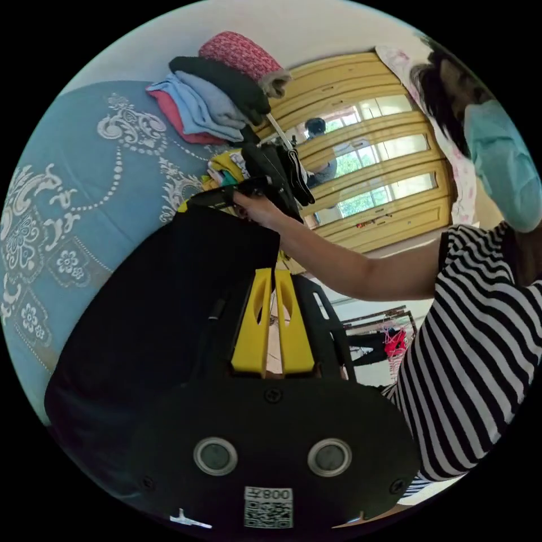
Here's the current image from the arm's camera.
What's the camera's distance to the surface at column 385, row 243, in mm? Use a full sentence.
The surface at column 385, row 243 lies at roughly 1496 millimeters from the camera.
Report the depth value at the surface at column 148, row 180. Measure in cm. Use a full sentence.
Seen from the camera, the surface at column 148, row 180 lies at a depth of 27.1 centimeters.
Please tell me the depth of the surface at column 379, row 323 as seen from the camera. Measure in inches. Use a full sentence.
The estimated depth of the surface at column 379, row 323 from the camera is 50.6 inches.
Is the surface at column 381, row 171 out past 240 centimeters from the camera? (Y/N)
N.
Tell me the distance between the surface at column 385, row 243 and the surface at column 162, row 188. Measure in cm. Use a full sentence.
The 3D distance between the surface at column 385, row 243 and the surface at column 162, row 188 comes to 195.0 centimeters.
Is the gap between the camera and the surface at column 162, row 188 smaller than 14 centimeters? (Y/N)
N.
